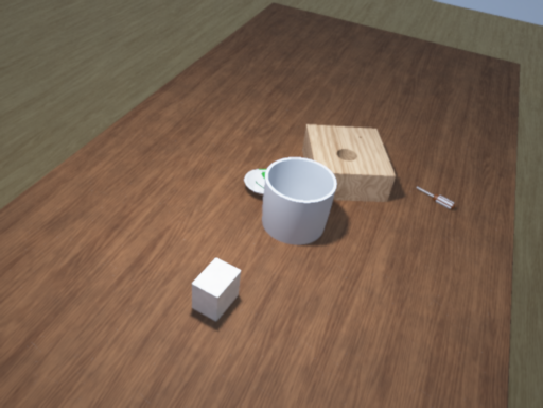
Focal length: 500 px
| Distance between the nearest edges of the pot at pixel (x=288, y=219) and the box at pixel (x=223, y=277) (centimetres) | 15.9 cm |
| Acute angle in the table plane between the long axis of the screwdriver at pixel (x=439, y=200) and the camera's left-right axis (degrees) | 41 deg |
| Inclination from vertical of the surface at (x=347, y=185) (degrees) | 0 deg |
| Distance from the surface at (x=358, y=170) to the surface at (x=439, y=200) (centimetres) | 21.2 cm |
